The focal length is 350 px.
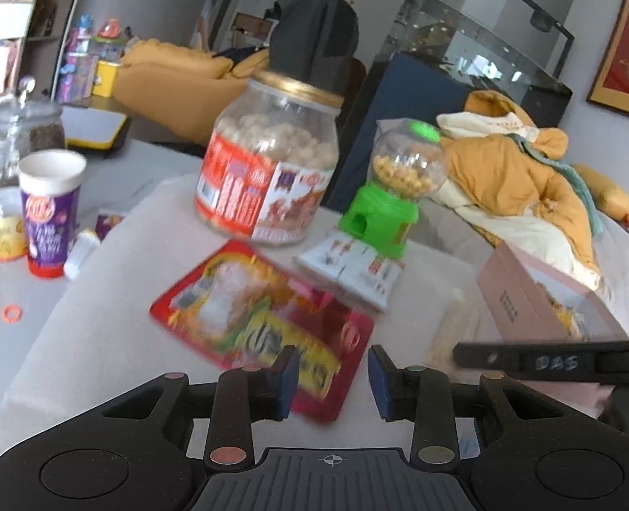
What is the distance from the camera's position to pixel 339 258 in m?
0.303

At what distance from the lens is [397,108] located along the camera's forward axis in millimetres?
1430

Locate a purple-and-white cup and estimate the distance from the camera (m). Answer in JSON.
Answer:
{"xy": [50, 210], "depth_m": 0.280}

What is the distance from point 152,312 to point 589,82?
2116 millimetres

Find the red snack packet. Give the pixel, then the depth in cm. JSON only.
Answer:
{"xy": [254, 315], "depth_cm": 21.0}

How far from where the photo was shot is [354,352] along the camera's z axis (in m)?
0.223

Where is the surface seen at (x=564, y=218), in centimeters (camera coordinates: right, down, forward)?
(71.9, -11.6, 83.5)

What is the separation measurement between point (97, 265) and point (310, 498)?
8.66 inches

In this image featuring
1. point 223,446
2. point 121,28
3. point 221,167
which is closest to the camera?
point 223,446

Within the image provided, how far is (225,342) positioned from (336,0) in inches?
53.00

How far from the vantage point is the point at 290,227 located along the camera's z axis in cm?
30.8

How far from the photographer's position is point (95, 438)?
57mm

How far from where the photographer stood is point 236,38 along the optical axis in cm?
435.7

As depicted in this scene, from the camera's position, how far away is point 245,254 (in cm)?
25.8

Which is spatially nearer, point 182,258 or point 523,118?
point 182,258

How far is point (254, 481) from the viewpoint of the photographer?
52 millimetres

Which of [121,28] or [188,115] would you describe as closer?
[188,115]

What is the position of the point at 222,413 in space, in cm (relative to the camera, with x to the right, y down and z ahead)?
(-2.1, 3.6, 7.4)

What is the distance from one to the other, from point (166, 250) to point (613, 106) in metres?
1.876
